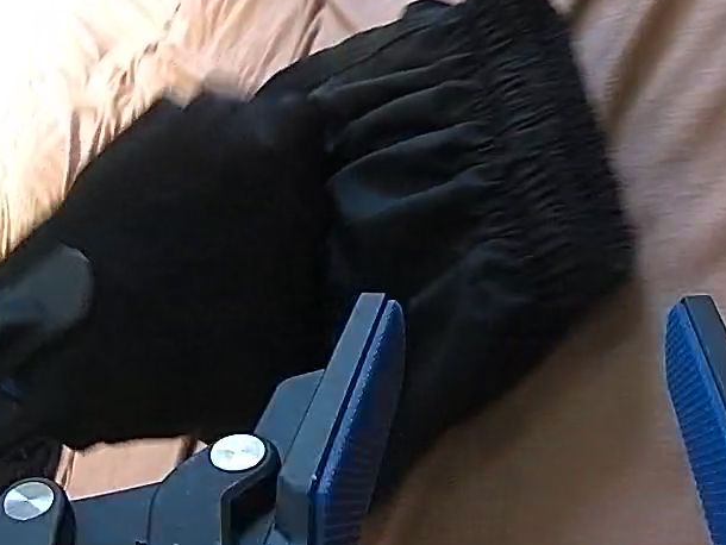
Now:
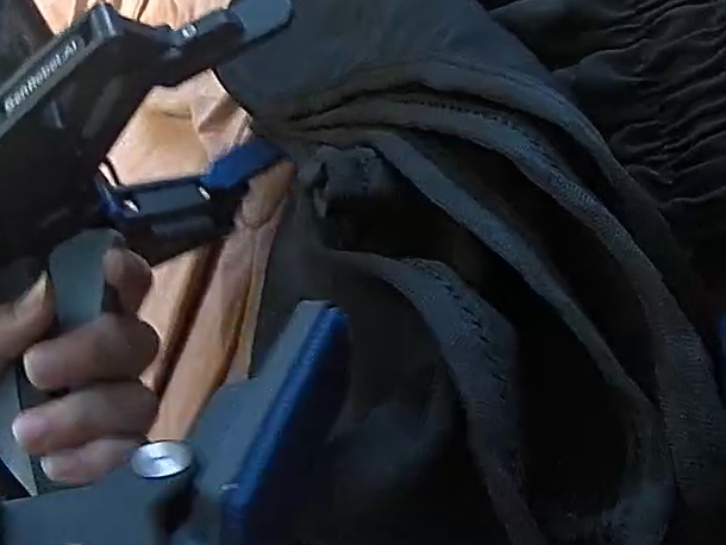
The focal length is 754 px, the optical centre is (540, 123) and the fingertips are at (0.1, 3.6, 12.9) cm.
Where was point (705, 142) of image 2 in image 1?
[542, 221]
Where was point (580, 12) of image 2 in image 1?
[458, 141]
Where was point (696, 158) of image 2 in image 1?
[535, 230]
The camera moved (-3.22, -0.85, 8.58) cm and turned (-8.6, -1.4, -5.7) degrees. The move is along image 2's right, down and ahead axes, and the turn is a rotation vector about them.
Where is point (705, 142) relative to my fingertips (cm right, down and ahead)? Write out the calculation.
In image 1: (542, 221)
Lens distortion: small
Without the rotation = (542, 221) rotated by (8.6, 1.4, 5.7) degrees = (556, 108)
Disparity in x = 556 - 705 = -149 px
Pixels from centre = 556 - 540 = 16 px
Depth = (focal length * move right - pixels from centre * move ahead) / disparity = (754 * (-3.22) - 16 * 8.58) / (-149) = (-2427.88 - 137.28) / (-149) = -2565.16 / (-149) = 17.2 cm
Right of the camera = (x - centre x) * depth / focal length = (705 - 540) * 17.2 / 754 = 3.8 cm
Down from the camera = (y - centre y) * depth / focal length = (142 - 123) * 17.2 / 754 = 0.4 cm
From the fingertips = (right, down, depth) - fingertips = (3.8, 0.4, 17.2) - (0.1, 3.6, 12.9) = (3.7, -3.2, 4.3) cm
Is that point where the fingertips would close? no
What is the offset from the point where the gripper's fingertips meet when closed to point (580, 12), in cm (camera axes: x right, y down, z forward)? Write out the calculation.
In image 1: (458, 141)
Lens distortion: small
Without the rotation = (458, 141) rotated by (8.6, 1.4, 5.7) degrees = (480, 20)
Disparity in x = 480 - 580 = -100 px
Pixels from centre = 480 - 540 = -60 px
Depth = (focal length * move right - pixels from centre * move ahead) / disparity = (754 * (-3.22) - (-60) * 8.58) / (-100) = (-2427.88 - (-514.8)) / (-100) = -1913.08 / (-100) = 19.1 cm
Right of the camera = (x - centre x) * depth / focal length = (580 - 540) * 19.1 / 754 = 1.0 cm
Down from the camera = (y - centre y) * depth / focal length = (12 - 123) * 19.1 / 754 = -2.8 cm
From the fingertips = (right, down, depth) - fingertips = (1.0, -2.8, 19.1) - (0.1, 3.6, 12.9) = (0.9, -6.4, 6.2) cm
Is that point where the fingertips would close? no
